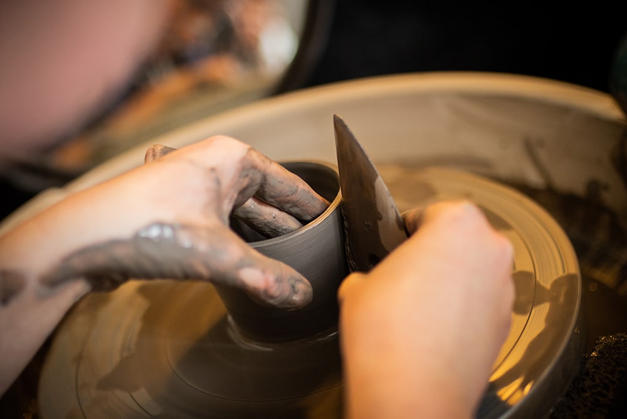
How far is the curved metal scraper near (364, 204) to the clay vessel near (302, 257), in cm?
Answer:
around 4.9 cm
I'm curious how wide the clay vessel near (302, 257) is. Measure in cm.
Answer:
around 7.5 cm
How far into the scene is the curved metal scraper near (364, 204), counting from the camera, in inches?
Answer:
around 17.1 in
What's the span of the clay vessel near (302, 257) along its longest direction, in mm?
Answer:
around 114 mm
